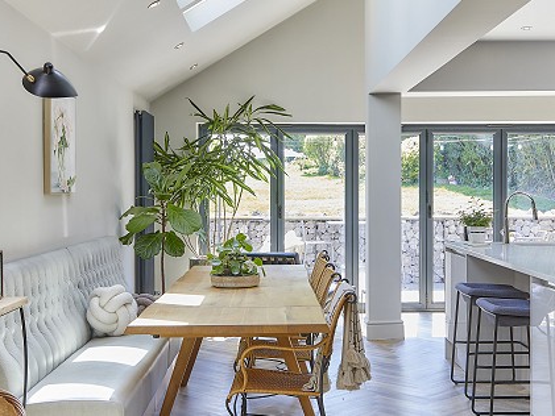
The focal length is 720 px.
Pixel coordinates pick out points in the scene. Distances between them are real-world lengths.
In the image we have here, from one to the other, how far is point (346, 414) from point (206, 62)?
13.8 feet

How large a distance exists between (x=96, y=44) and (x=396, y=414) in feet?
10.1

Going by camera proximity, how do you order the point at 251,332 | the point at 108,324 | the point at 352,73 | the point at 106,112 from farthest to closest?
the point at 352,73
the point at 106,112
the point at 108,324
the point at 251,332

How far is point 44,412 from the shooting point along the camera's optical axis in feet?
9.83

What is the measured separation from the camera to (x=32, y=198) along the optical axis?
13.3 ft

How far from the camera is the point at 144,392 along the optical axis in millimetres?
3659

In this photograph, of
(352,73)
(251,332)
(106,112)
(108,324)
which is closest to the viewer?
(251,332)

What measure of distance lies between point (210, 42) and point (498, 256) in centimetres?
345

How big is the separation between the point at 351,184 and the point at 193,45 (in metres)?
2.48

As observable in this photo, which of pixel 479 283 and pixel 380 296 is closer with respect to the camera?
pixel 479 283

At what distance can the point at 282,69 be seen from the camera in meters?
7.65

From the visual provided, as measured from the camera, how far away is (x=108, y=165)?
5875 mm

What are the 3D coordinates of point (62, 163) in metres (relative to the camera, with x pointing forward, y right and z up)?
(4.49, -1.31, 0.27)

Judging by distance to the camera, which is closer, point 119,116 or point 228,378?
point 228,378

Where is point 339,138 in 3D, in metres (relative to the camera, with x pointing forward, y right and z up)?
(7.86, 0.67, 0.75)

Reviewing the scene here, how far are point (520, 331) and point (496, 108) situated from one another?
3495 millimetres

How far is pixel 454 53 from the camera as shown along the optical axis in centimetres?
441

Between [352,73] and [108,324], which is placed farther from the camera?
[352,73]

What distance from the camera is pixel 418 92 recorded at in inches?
255

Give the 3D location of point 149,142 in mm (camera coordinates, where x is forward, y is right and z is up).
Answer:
(7043, -1231, 629)

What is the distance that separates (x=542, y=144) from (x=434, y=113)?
1287 mm

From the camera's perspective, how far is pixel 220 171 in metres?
6.63

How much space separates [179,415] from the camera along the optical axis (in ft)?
14.1
